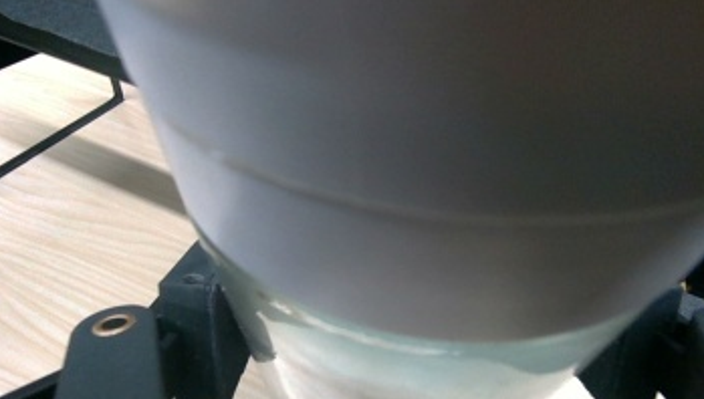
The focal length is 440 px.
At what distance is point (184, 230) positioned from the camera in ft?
1.356

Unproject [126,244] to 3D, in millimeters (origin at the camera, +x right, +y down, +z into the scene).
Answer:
(-202, 41, 394)

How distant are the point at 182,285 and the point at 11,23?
8.62 inches

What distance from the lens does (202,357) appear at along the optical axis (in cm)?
7.3

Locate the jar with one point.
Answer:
(456, 166)

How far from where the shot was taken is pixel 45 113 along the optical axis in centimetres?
52.0

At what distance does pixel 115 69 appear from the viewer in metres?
0.201

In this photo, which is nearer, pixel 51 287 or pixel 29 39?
pixel 29 39

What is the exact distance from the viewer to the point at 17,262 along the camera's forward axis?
0.371m

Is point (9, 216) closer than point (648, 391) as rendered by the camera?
No

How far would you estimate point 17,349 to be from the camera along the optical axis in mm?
318

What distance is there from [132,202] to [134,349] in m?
0.415

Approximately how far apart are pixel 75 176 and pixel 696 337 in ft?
1.681

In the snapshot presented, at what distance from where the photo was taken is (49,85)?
0.564 meters

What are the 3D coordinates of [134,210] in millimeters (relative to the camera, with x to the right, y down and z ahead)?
(-210, 11, 425)

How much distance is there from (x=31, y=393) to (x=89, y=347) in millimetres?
10

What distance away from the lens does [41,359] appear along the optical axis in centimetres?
31.5

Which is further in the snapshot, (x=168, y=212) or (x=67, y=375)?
(x=168, y=212)
